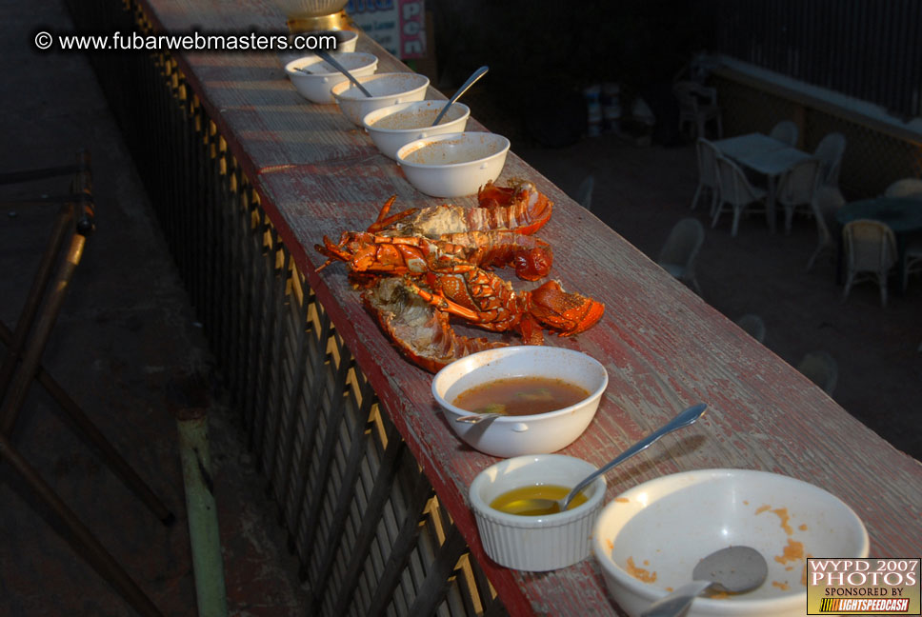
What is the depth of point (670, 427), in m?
1.11
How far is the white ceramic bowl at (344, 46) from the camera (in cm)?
327.1
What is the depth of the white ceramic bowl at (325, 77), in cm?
286.3
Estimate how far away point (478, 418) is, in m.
1.20
